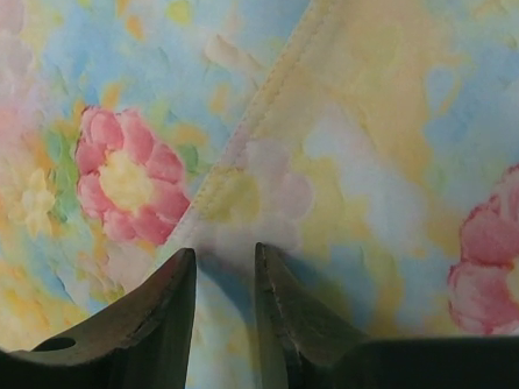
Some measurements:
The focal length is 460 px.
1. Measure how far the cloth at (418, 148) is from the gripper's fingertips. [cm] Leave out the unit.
6.9
